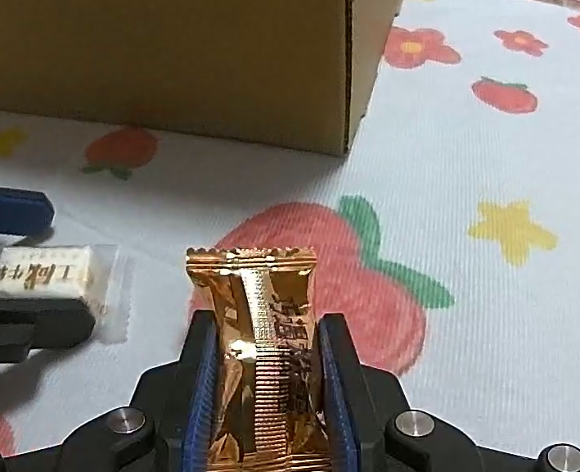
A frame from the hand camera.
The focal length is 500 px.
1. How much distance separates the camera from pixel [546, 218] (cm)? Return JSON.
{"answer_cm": 17.3}
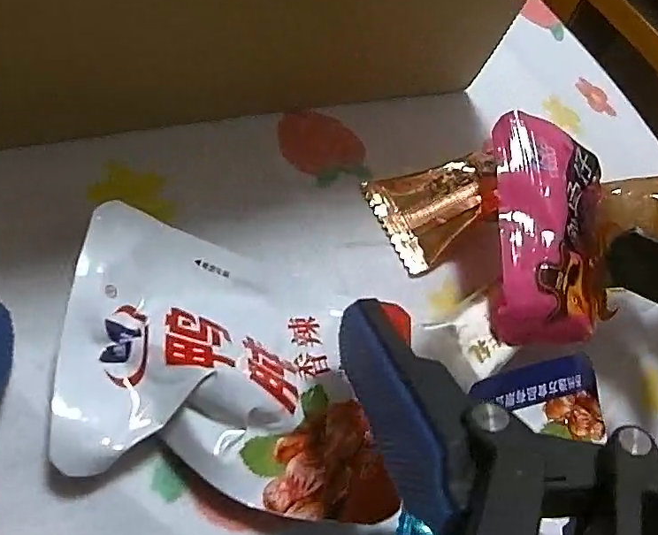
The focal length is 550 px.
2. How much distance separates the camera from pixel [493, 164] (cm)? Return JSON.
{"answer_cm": 19.3}
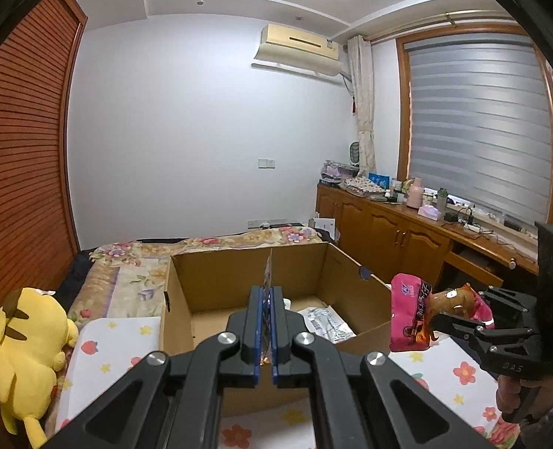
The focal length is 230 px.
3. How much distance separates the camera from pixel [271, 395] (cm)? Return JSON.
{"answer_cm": 20.1}
